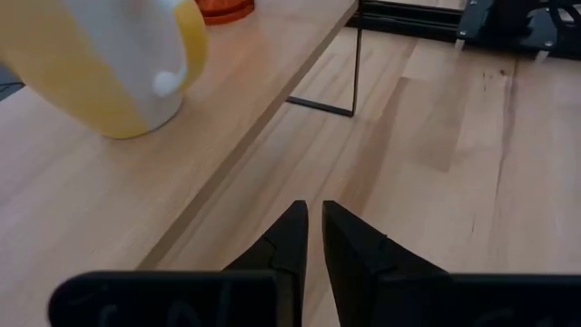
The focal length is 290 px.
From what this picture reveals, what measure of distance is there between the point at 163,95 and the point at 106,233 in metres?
0.07

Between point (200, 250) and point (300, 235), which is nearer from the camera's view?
point (300, 235)

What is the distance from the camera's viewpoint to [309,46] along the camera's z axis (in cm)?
22.3

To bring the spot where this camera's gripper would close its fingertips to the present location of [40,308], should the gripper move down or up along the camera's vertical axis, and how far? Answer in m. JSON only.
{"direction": "down", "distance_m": 0.038}

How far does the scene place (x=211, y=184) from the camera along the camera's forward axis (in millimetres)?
153

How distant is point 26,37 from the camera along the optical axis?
116 mm

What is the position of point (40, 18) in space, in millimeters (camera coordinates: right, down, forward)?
(-96, -56, 111)

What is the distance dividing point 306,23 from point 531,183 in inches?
10.72

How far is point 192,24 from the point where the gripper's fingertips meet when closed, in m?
0.09

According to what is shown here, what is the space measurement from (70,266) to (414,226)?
0.855 feet

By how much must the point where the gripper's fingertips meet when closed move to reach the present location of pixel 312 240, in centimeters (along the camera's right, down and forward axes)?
(0.9, 4.9, 16.3)

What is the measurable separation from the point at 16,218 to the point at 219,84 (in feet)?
0.44

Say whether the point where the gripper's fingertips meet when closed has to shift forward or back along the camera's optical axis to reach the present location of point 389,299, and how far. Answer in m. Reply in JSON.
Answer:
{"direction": "back", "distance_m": 0.057}

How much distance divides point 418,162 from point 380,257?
0.948ft

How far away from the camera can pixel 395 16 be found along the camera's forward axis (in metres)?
0.51

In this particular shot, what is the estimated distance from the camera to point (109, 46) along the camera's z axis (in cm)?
12.8

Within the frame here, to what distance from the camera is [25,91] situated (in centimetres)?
22.0

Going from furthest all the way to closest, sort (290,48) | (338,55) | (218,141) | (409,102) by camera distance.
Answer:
(338,55)
(409,102)
(290,48)
(218,141)

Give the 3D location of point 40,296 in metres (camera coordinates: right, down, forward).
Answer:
(-0.104, 0.054, 0.120)

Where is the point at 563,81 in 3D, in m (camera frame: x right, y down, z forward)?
(0.356, -0.112, 0.382)

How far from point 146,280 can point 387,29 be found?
1.846 ft

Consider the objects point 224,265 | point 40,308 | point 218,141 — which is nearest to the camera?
point 40,308

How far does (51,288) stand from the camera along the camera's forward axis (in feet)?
0.40

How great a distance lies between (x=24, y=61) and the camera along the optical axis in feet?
0.41

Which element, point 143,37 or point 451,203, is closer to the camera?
point 143,37

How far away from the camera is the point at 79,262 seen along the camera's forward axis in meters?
0.13

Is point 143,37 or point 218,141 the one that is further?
point 218,141
